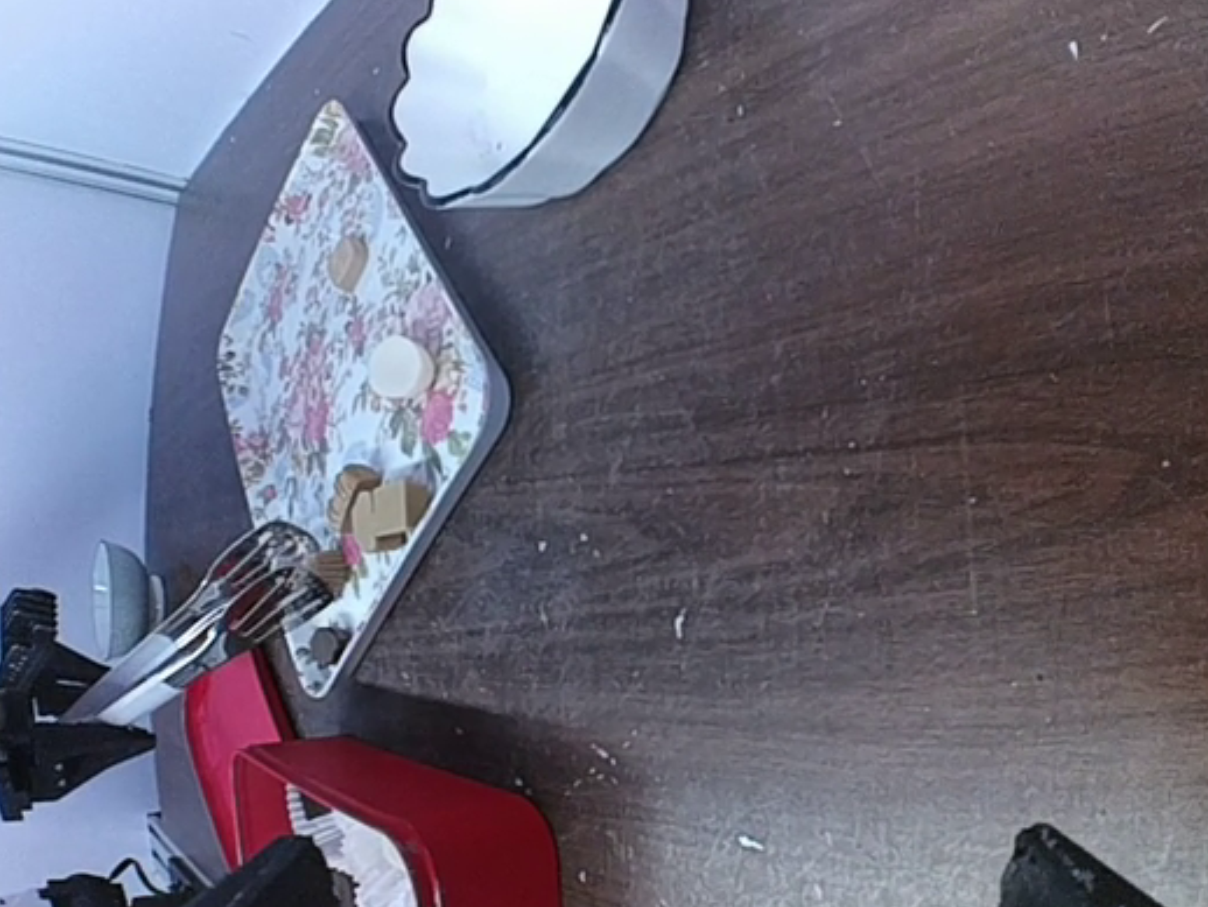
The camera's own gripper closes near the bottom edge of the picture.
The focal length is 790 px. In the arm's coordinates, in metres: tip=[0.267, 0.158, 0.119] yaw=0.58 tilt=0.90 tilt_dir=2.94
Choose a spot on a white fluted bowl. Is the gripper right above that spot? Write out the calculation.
White fluted bowl: pixel (544, 50)
Where the gripper would land: (970, 744)
Offset right in the image ≈ -0.141 m
Offset up in the image ≈ 0.260 m
Image right, in the arm's axes = (cos(yaw), sin(yaw)) = (cos(0.58), sin(0.58)) = (0.836, 0.548)
Image up, in the arm's axes = (-sin(yaw), cos(yaw)) = (-0.548, 0.836)
Move = offset right * image right + offset up * image up = -0.141 * (0.836, 0.548) + 0.260 * (-0.548, 0.836) = (-0.260, 0.140) m
Target = tip + move = (0.267, 0.158) + (-0.260, 0.140) = (0.007, 0.298) m
Distance to move = sqrt((-0.260)^2 + 0.140^2) = 0.295 m
Lined up (within 0.02 m)? 0.295 >= 0.02, so no
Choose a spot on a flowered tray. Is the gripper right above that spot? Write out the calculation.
Flowered tray: pixel (306, 413)
Where the gripper would land: (970, 744)
Offset right in the image ≈ -0.348 m
Offset up in the image ≈ 0.141 m
Image right, in the arm's axes = (cos(yaw), sin(yaw)) = (cos(0.58), sin(0.58)) = (0.836, 0.548)
Image up, in the arm's axes = (-sin(yaw), cos(yaw)) = (-0.548, 0.836)
Move = offset right * image right + offset up * image up = -0.348 * (0.836, 0.548) + 0.141 * (-0.548, 0.836) = (-0.368, -0.073) m
Target = tip + move = (0.267, 0.158) + (-0.368, -0.073) = (-0.101, 0.085) m
Distance to move = sqrt((-0.368)^2 + (-0.073)^2) = 0.375 m
Lined up (within 0.02 m)? 0.375 >= 0.02, so no
